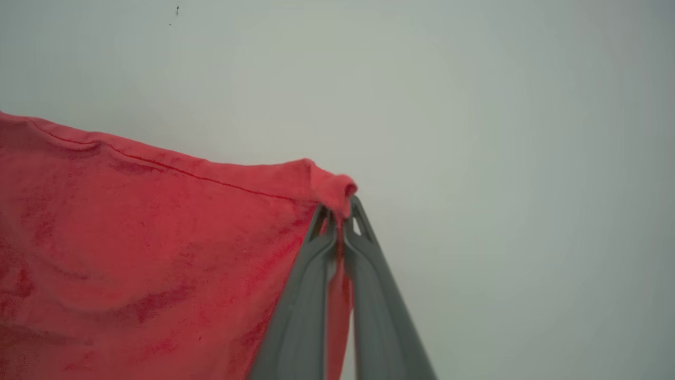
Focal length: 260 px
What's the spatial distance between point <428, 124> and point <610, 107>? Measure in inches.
approx 7 in

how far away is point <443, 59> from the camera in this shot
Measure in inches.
Maybe 11 in.

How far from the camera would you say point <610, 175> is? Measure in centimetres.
The depth is 25 cm.

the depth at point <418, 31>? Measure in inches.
It's roughly 11 in from the lens.

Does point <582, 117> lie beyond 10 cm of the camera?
yes

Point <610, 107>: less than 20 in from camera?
yes

